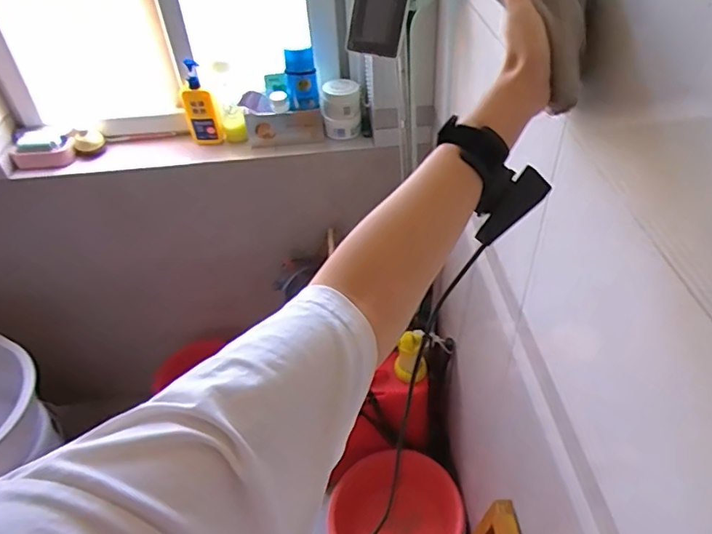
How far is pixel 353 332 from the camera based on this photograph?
32.8 centimetres

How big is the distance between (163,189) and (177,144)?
0.426 ft

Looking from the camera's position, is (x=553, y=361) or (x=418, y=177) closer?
(x=418, y=177)

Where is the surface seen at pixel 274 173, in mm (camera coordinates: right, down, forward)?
(-213, -247, 1441)

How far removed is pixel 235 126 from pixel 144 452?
1.212 metres

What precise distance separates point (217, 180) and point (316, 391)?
1.250 m

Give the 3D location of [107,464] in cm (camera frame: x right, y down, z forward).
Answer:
(-10.2, 8.1, 23.0)

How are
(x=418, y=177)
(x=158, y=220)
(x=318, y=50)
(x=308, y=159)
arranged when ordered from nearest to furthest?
1. (x=418, y=177)
2. (x=318, y=50)
3. (x=308, y=159)
4. (x=158, y=220)

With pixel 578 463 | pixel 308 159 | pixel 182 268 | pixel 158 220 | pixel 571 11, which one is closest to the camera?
pixel 571 11

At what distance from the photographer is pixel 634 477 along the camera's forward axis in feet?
1.769

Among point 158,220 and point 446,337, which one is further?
point 158,220

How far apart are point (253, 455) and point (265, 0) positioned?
146.2 centimetres

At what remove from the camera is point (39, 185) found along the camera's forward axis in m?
1.363

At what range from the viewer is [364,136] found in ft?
4.474

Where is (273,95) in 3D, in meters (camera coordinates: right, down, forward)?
(-0.193, -0.401, 1.278)

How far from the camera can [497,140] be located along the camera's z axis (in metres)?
0.415

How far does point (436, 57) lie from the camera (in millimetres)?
1168

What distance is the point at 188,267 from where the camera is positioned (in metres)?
1.848

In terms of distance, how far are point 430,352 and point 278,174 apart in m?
0.620

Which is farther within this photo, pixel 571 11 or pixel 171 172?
pixel 171 172

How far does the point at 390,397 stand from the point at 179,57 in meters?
0.967

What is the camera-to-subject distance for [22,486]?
8.48 inches

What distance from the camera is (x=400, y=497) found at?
58.40 inches
